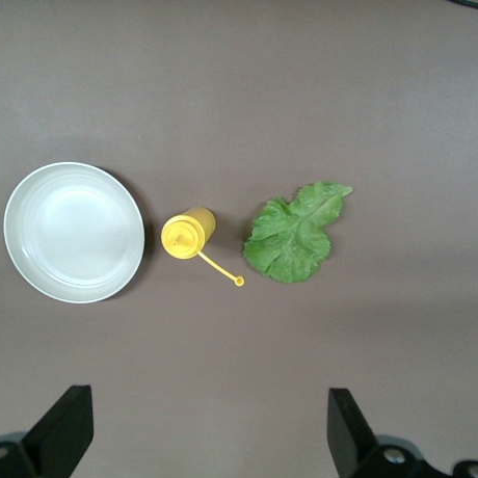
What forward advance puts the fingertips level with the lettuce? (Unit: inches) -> 16.0
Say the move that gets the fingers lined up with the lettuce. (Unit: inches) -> right by 3.6, up by 1.4
